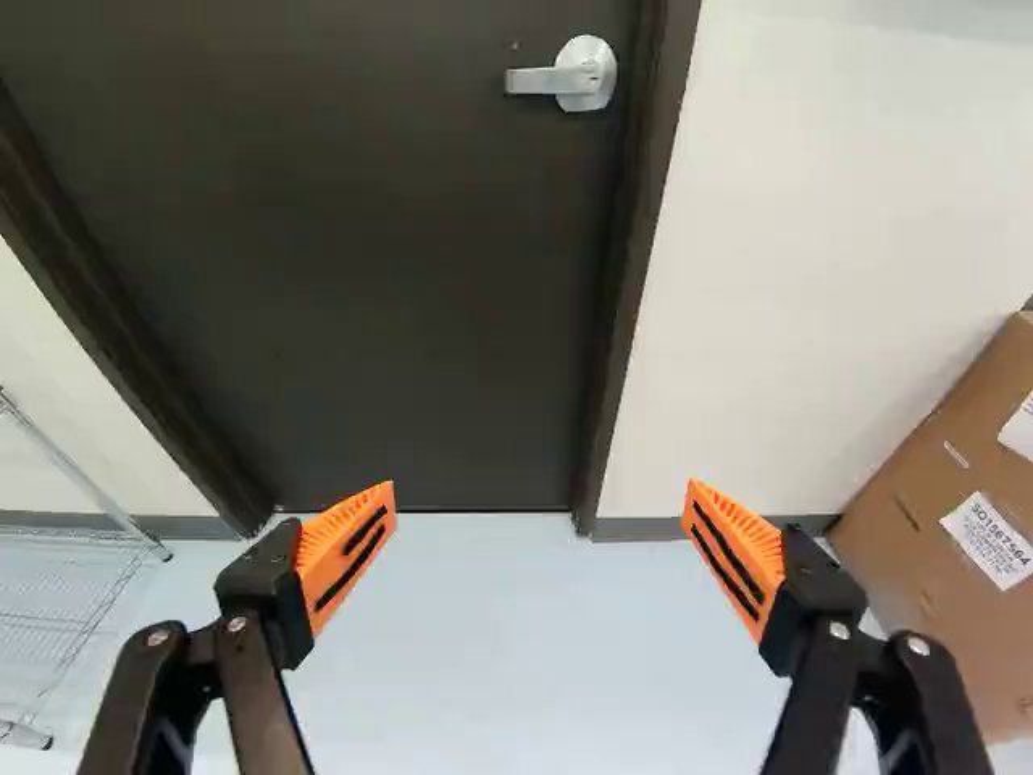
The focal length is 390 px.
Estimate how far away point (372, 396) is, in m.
0.862
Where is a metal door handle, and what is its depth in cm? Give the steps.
Location: (583, 76)
Edge pixels: (506, 74), (615, 74)
Size in pixels = 615 − 506 = 109 px
True size ≈ 14.2 cm
Distance = focal length × true size / size in pixels = 390 × 14.2 / 109 = 50.8 cm
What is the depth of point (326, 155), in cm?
57.2
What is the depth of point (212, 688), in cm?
10.3
